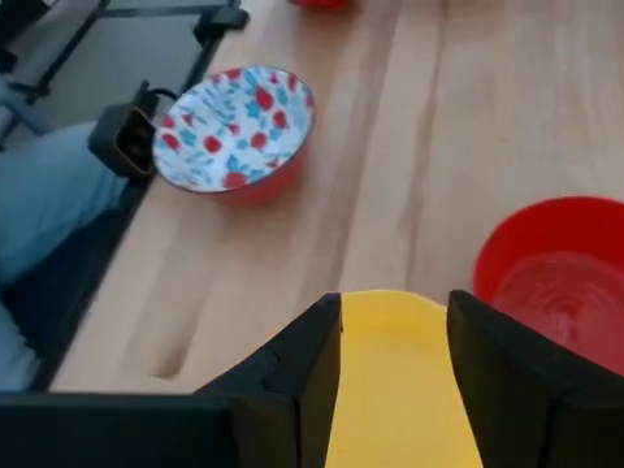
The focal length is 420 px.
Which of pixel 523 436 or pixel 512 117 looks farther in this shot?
pixel 512 117

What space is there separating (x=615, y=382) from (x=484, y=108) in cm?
30.8

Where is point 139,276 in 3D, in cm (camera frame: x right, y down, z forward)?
(-13.0, 3.2, 33.0)

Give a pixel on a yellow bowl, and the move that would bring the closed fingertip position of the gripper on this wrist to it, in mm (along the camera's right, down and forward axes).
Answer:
(390, 377), offset (25, 64, 131)

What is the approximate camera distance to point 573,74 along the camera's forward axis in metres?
0.32

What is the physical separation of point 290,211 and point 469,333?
9.70 inches

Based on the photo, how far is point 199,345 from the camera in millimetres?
288

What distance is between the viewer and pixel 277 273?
0.30 metres

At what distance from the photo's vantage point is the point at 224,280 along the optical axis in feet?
1.01

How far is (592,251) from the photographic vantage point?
0.23m

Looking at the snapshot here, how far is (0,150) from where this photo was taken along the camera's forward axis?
790mm

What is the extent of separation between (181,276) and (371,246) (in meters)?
0.14

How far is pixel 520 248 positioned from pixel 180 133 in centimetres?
25.8

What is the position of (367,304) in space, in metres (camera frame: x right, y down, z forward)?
(0.031, 0.039, 0.229)

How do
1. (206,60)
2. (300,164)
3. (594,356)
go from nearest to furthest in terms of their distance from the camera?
(594,356), (300,164), (206,60)

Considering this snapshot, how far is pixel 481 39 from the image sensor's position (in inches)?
14.19

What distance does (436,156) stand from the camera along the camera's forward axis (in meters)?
0.31

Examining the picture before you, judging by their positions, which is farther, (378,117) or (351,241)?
(378,117)
